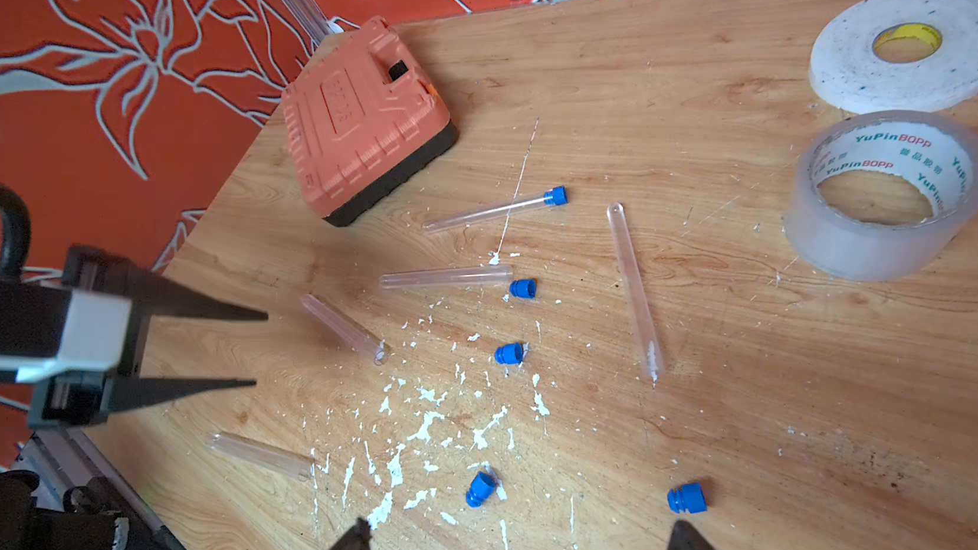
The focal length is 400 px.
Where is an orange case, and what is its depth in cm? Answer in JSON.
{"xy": [360, 114], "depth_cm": 47.9}
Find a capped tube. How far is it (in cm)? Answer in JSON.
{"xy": [494, 210], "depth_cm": 41.5}
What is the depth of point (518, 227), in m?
0.394
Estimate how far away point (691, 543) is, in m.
0.085
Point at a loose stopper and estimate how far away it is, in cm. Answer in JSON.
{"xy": [687, 499], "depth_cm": 24.1}
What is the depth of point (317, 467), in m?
0.364
